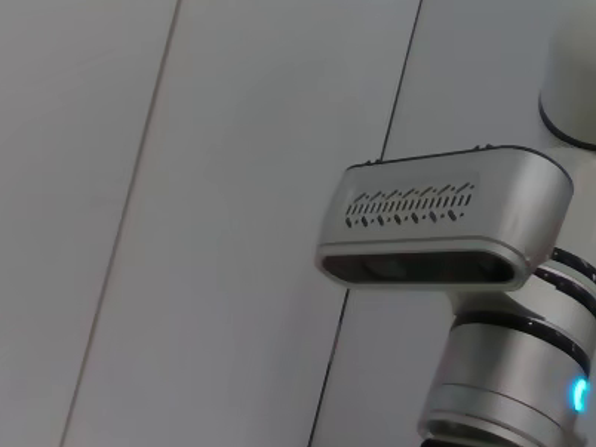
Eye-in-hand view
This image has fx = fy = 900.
How far into the scene is the point at column 436, row 313, counting from the camera, in inches? Roughly is fine. Don't use digits. thirty-six inches
how far away is the pale panelled wall @ column 61, row 135 from the camera in this shot
(in inches) Roughly is fine. Don't use digits. twenty-two inches
depth check: the point at column 104, row 348 vs the point at column 267, row 179, which is farther the point at column 267, row 179
